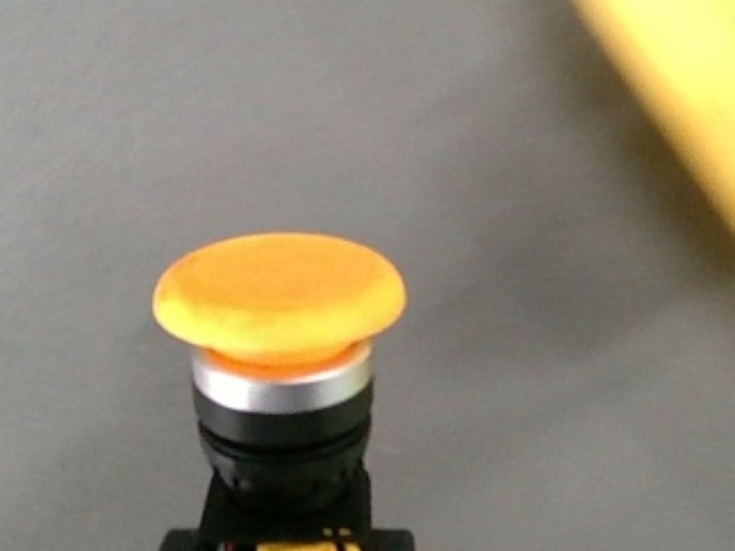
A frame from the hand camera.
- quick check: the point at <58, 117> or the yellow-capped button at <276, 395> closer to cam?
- The yellow-capped button at <276, 395>.
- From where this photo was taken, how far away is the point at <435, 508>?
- 0.269 metres.
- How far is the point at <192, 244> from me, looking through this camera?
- 0.235 metres.
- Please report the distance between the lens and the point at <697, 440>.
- 0.261 metres.
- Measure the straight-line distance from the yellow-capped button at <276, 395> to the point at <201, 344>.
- 0.014 metres.
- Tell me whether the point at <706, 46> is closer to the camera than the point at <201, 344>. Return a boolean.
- False
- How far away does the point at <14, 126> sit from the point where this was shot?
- 0.222 metres.
